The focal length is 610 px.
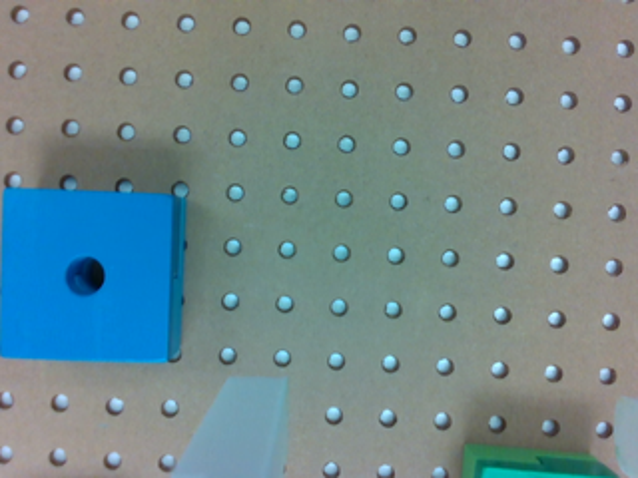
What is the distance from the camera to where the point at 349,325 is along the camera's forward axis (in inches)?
11.21

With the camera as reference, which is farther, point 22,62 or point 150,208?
point 22,62

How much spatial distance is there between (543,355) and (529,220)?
63mm

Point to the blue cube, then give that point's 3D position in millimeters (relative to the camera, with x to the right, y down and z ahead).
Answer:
(88, 275), at (-103, 17, 273)

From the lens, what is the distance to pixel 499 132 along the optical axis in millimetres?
285

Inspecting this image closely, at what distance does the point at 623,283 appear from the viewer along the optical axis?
286mm

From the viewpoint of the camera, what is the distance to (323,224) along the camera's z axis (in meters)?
0.284

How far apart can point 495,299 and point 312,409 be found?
99 mm

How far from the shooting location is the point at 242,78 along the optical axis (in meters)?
0.285

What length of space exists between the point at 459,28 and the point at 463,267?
11.1 centimetres

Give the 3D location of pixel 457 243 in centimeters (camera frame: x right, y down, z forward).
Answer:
(6.4, 0.3, 28.5)

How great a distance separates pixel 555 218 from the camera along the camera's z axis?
285 mm

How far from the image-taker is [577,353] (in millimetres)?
286

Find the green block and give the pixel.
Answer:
(535, 465)

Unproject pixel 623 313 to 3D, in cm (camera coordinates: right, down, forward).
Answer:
(14.1, 3.5, 28.6)

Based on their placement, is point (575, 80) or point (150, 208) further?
point (575, 80)

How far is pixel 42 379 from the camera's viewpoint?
0.284 metres

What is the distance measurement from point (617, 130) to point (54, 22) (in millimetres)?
263
